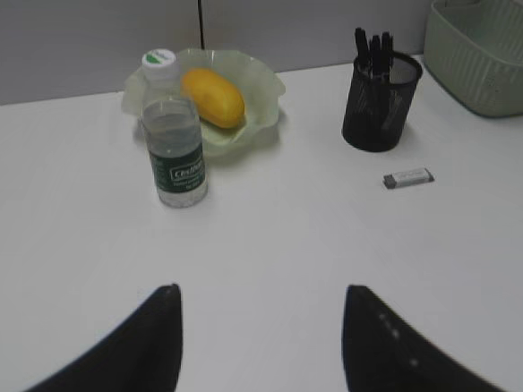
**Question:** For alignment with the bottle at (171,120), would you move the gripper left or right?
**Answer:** Left

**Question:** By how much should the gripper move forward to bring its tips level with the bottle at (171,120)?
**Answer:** 33.2 centimetres

